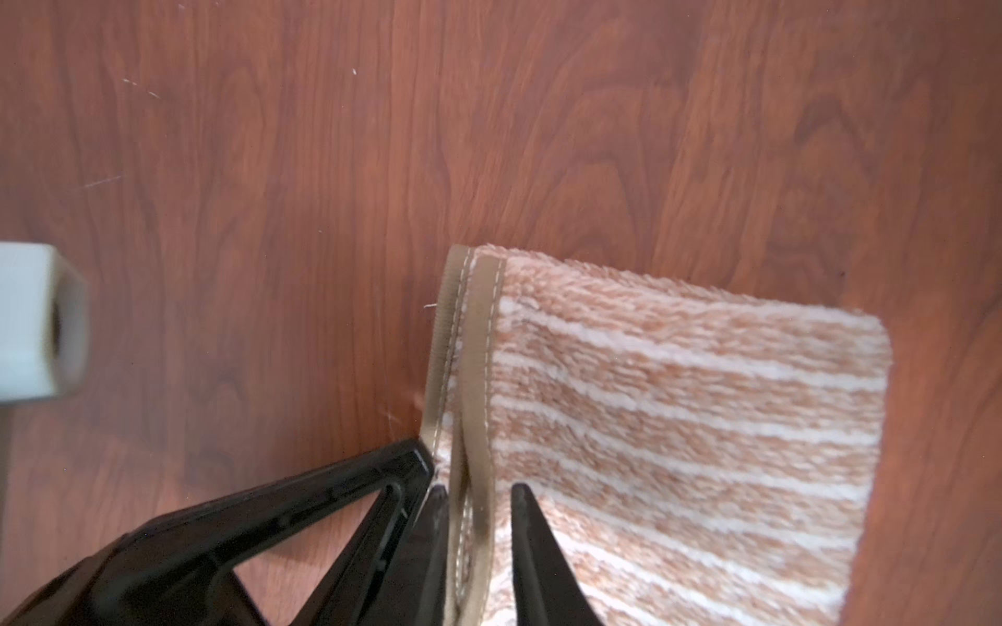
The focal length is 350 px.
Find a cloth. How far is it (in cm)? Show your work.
Location: (680, 409)
Edge pixels: (422, 428), (870, 490)
Apparent size = sqrt((870 - 422)^2 + (490 - 428)^2) = 452 px
Actual size ≈ 14.4 cm
Distance = focal length * actual size / apparent size = 350 * 14.4 / 452 = 11.2 cm
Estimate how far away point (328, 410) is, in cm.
13.9
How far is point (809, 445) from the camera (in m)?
0.106
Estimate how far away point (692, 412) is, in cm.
10.8
